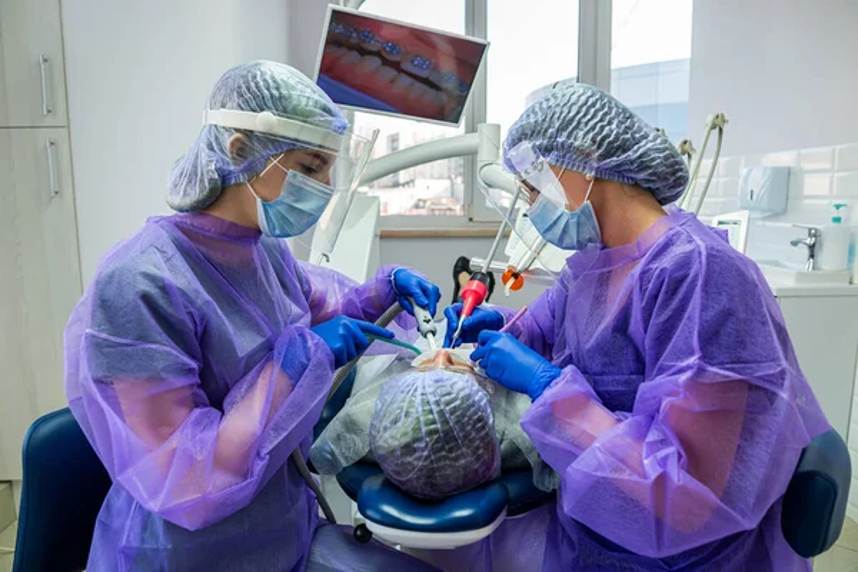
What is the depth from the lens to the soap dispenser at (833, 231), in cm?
218.2
